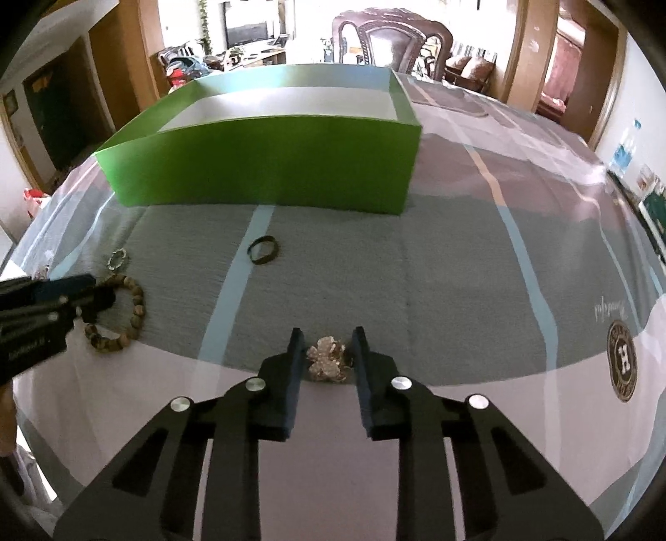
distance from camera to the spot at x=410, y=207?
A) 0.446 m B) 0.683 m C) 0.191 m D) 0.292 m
C
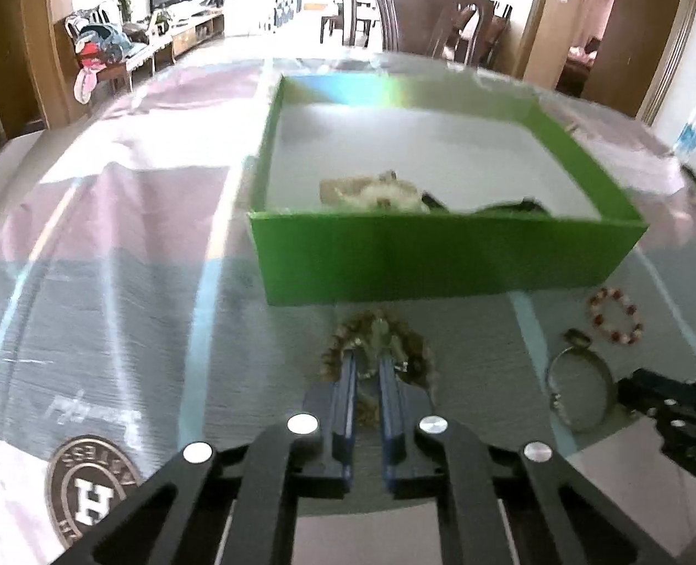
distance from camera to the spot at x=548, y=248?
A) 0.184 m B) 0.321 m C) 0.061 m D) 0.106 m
A
